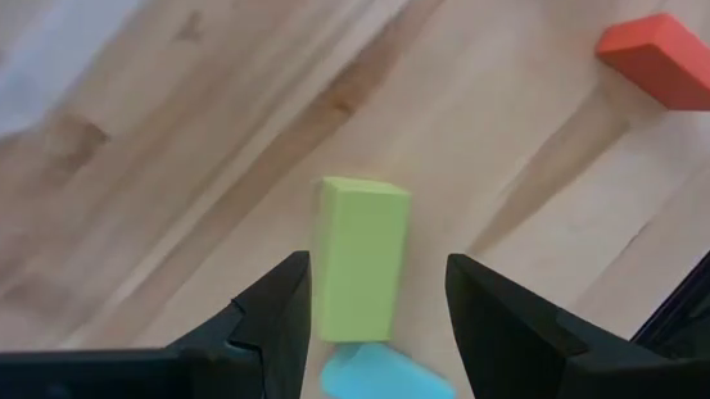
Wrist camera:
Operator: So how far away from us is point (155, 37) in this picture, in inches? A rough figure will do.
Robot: 6 in from the camera.
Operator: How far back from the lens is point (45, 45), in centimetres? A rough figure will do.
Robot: Estimated at 14 cm.
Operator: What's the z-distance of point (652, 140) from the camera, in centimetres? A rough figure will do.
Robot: Depth: 22 cm.
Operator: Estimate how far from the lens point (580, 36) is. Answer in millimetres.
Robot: It's roughly 198 mm from the lens.
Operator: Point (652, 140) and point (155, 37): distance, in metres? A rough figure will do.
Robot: That's roughly 0.25 m.
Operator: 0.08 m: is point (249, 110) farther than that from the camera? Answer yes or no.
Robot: Yes.
